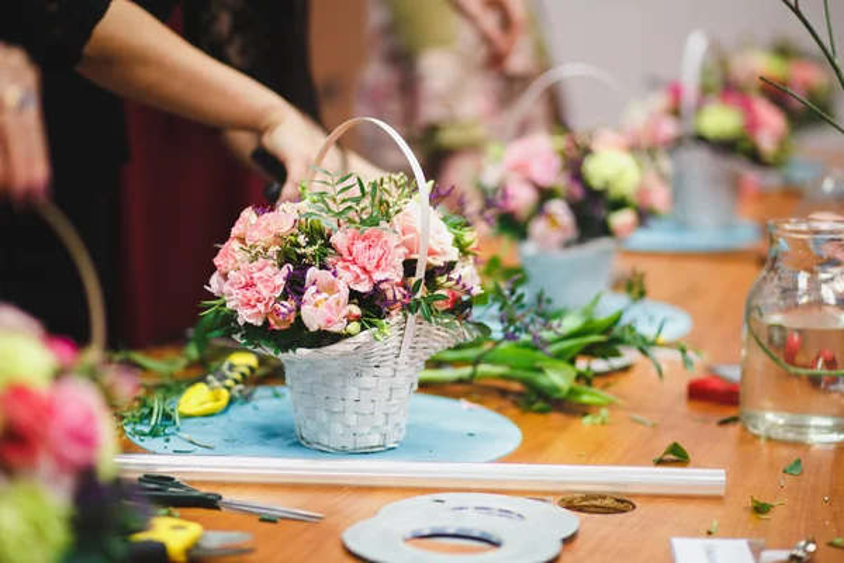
### Please report the distance between the lens and the white wicker basket at (365, 365). Tell me briefly.
1.53 metres.

### Estimate the distance between the camera and the white plastic tube. Tell me briefly.
Roughly 1.48 metres.

### i need the depth for the round blue mat at (280, 438)
Answer in a sentence.
The depth is 1.62 metres.

### What is the depth value of the floral arrangement in basket at (349, 299)? Tell me briefly.
Depth: 1.51 metres.

### Tell me if the spool of tape at (488, 507) is nearer to the camera than 2 metres. (yes/no)
Yes

